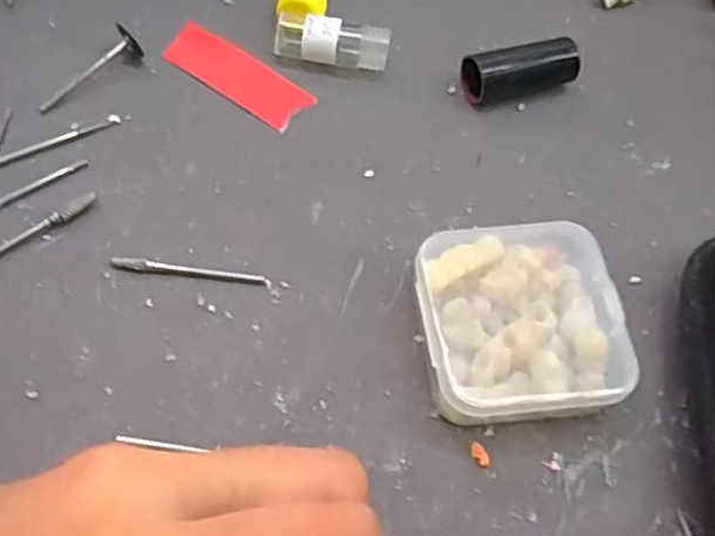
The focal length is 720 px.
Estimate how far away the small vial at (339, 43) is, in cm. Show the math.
Edges: (274, 33), (389, 50)
Actual span ≈ 4.4 cm
Span in pixels = √((389 − 274)² + (50 − 33)²) = 116 px
Distance from the camera = focal length × actual span / span in pixels = 720 × 4.4 / 116 = 27.3 cm
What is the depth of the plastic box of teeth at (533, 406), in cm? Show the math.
Edges: (420, 323), (626, 323)
Actual span ≈ 6.2 cm
Span in pixels = 626 − 420 = 206 px
Distance from the camera = focal length × actual span / span in pixels = 720 × 6.2 / 206 = 21.7 cm
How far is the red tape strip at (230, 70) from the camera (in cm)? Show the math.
Edges: (175, 36), (297, 114)
Actual span ≈ 5.5 cm
Span in pixels = √((297 − 175)² + (114 − 36)²) = 145 px
Distance from the camera = focal length × actual span / span in pixels = 720 × 5.5 / 145 = 27.3 cm
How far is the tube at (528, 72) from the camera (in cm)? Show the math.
Edges: (461, 83), (581, 59)
Actual span ≈ 4.5 cm
Span in pixels = √((581 − 461)² + (83 − 59)²) = 122 px
Distance from the camera = focal length × actual span / span in pixels = 720 × 4.5 / 122 = 26.6 cm
